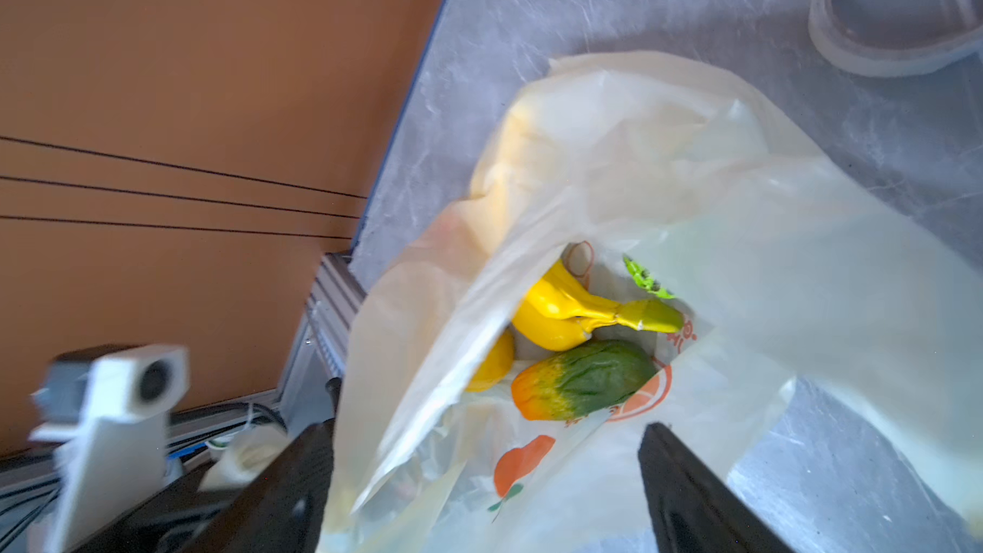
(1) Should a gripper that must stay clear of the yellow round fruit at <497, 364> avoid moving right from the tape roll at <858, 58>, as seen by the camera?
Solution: No.
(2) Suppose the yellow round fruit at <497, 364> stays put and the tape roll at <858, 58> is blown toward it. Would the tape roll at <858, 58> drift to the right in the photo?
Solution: No.
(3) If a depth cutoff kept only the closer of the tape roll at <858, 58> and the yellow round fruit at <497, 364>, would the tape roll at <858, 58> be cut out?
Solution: No.
